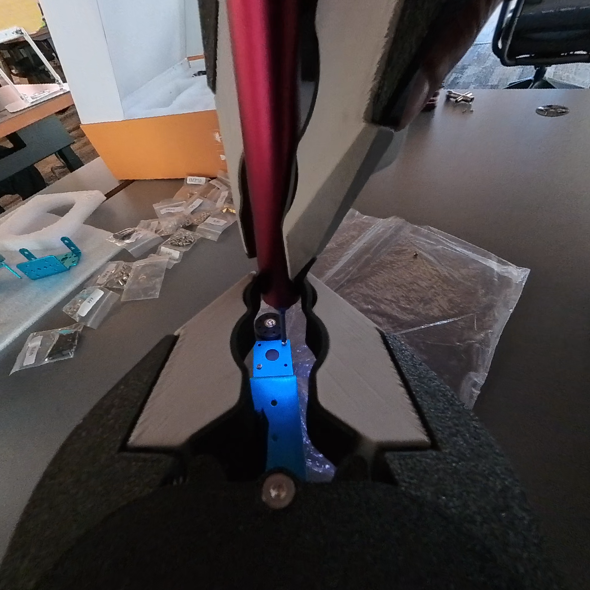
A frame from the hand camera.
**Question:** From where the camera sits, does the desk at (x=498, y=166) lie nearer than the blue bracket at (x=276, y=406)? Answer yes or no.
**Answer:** No

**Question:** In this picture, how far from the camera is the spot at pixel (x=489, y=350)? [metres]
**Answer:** Around 0.205 m

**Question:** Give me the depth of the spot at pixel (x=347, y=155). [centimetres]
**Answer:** Around 8.7 cm

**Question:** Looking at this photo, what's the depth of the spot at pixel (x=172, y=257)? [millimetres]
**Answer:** Around 322 mm

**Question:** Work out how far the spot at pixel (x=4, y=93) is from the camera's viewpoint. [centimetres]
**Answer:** Around 114.3 cm

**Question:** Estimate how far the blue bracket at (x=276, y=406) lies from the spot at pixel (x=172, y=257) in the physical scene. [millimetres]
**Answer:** Around 242 mm

